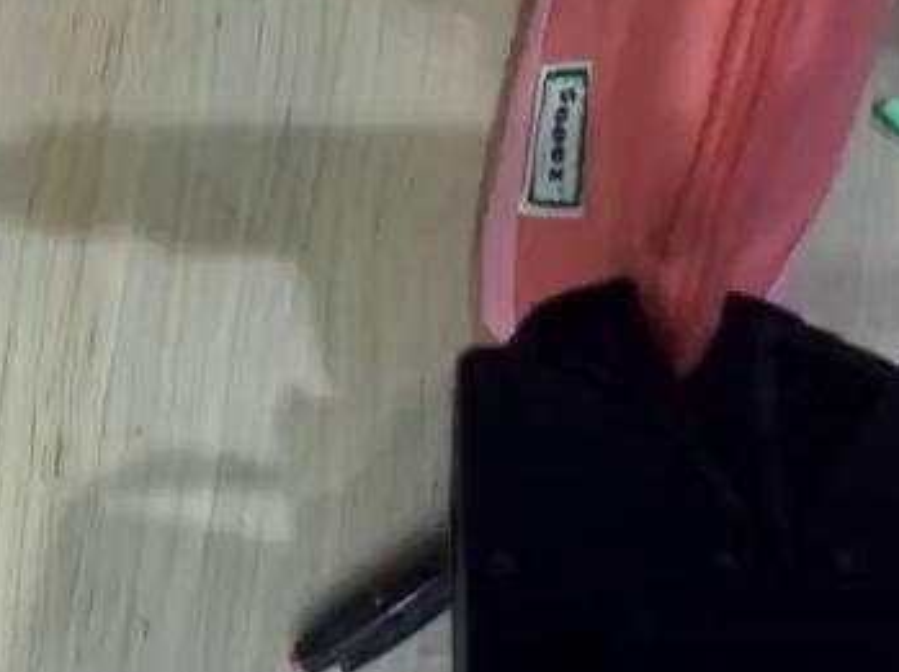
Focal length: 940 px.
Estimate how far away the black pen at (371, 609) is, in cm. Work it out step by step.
True span ~ 1.7 cm
Endpoints: (358, 589), (395, 645)
Span in the image = sqrt((395 - 358)**2 + (645 - 589)**2) = 67 px
Depth = focal length * true span / span in the image = 940 * 1.7 / 67 = 23.9 cm
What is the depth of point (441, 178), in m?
0.258
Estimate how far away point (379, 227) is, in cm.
25.5
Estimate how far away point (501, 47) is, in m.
0.261
